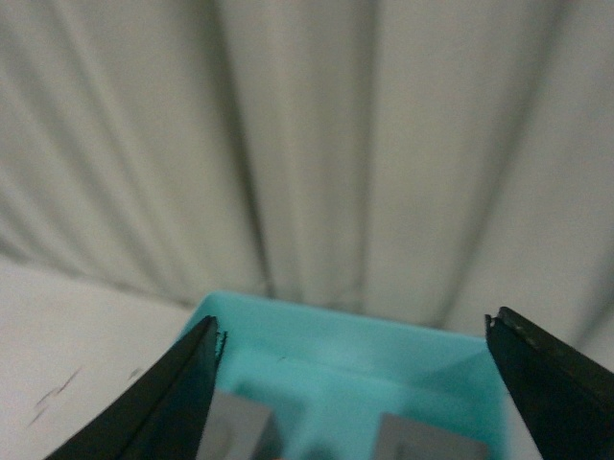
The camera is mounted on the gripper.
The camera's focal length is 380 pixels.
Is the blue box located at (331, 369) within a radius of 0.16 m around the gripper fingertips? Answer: no
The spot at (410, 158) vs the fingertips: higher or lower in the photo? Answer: higher
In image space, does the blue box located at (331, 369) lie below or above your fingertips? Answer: below
